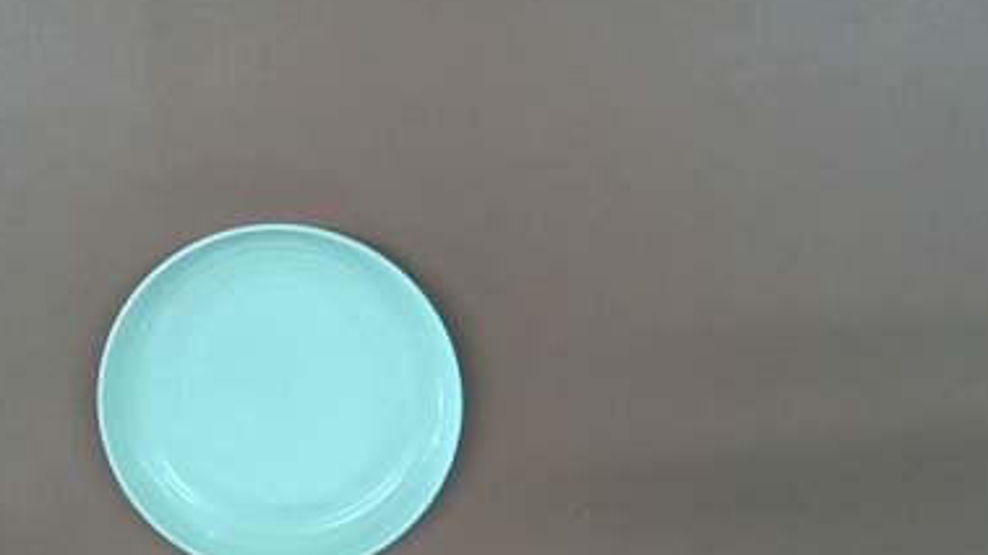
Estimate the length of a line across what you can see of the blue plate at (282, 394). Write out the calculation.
Actual span ≈ 19.7 cm
Opposite edges: (97, 401), (460, 401)
Apparent span = 460 - 97 = 363 px
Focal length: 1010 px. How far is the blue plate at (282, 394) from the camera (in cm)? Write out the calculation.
Depth = focal length * actual span / apparent span = 1010 * 19.7 / 363 = 54.8 cm
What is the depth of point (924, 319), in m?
0.557
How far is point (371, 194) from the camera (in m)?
0.550
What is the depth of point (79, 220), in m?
0.556
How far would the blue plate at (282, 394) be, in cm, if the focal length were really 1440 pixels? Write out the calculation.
Depth = focal length * actual span / apparent span = 1440 * 19.7 / 363 = 78.1 cm
